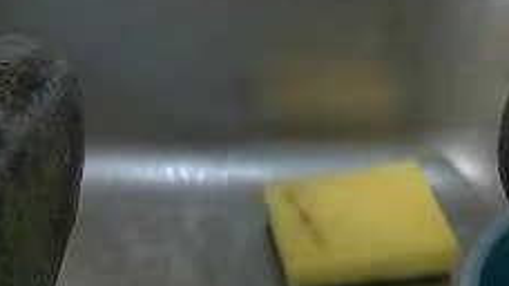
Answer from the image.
**Question:** depth of the yellow sponge at x=360, y=229
Measure in cm.
**Answer:** 49 centimeters

**Question:** Quick check: width of the yellow sponge at x=360, y=229? Measure in cm.
**Answer:** 10 centimeters

